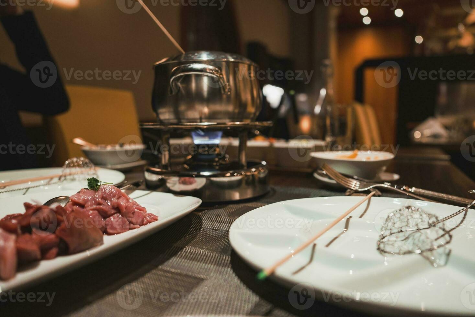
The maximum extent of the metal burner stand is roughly 193 mm.
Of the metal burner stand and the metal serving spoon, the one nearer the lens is the metal serving spoon.
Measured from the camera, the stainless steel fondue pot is 555 mm away.
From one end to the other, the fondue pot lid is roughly 162 mm.
